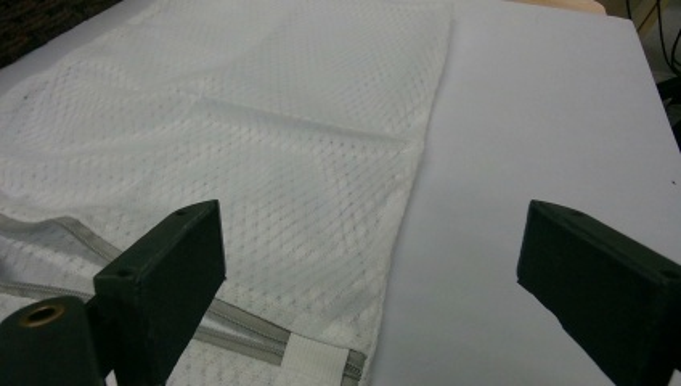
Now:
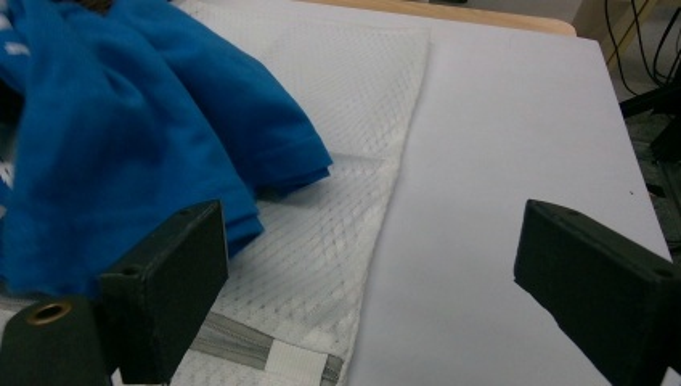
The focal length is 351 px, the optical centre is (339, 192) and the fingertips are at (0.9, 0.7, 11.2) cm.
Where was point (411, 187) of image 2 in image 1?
[437, 171]
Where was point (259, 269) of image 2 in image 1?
[274, 256]
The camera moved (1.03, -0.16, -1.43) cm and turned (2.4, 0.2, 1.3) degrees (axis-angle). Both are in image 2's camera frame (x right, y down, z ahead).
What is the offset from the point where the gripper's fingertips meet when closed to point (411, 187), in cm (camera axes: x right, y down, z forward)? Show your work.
Same point in image 1: (437, 171)
Lens distortion: small
With the camera's turn undone = (437, 171) rotated by (-2.4, -0.2, -1.3) degrees = (435, 184)
Disparity in x = 435 - 411 = 24 px
Pixels from centre = 435 - 339 = 96 px
Depth = (focal length * move right - pixels from centre * move ahead) / disparity = (351 * 1.03 - 96 * (-1.43)) / 24 = (361.53 - (-137.28)) / 24 = 498.81 / 24 = 20.8 cm
Right of the camera = (x - centre x) * depth / focal length = (411 - 339) * 20.8 / 351 = 4.3 cm
Down from the camera = (y - centre y) * depth / focal length = (187 - 192) * 20.8 / 351 = -0.3 cm
From the fingertips = (right, down, depth) - fingertips = (4.3, -0.3, 20.8) - (0.9, 0.7, 11.2) = (3.4, -1.0, 9.6) cm
Between the fingers? no
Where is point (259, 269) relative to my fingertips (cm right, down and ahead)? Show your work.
Same point in image 1: (274, 256)
Lens distortion: small
With the camera's turn undone = (274, 256) rotated by (-2.4, -0.2, -1.3) degrees = (274, 273)
Disparity in x = 274 - 259 = 15 px
Pixels from centre = 274 - 339 = -65 px
Depth = (focal length * move right - pixels from centre * move ahead) / disparity = (351 * 1.03 - (-65) * (-1.43)) / 15 = (361.53 - 92.95) / 15 = 268.58 / 15 = 17.9 cm
Right of the camera = (x - centre x) * depth / focal length = (259 - 339) * 17.9 / 351 = -4.1 cm
Down from the camera = (y - centre y) * depth / focal length = (269 - 192) * 17.9 / 351 = 3.9 cm
From the fingertips = (right, down, depth) - fingertips = (-4.1, 3.9, 17.9) - (0.9, 0.7, 11.2) = (-5.0, 3.2, 6.7) cm
Between the fingers? no
